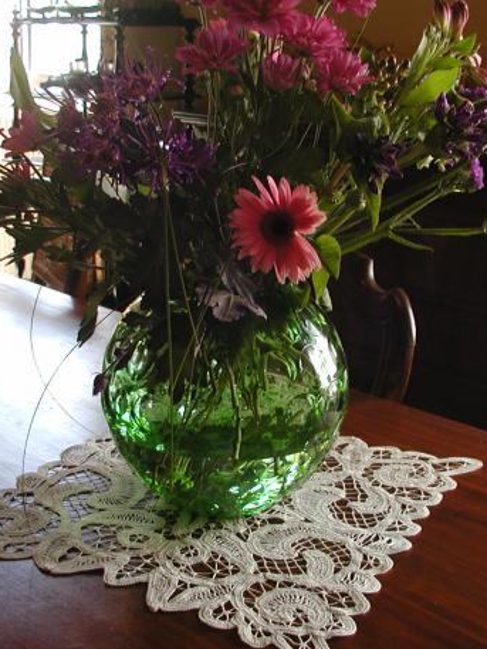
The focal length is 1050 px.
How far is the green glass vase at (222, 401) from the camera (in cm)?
96.6
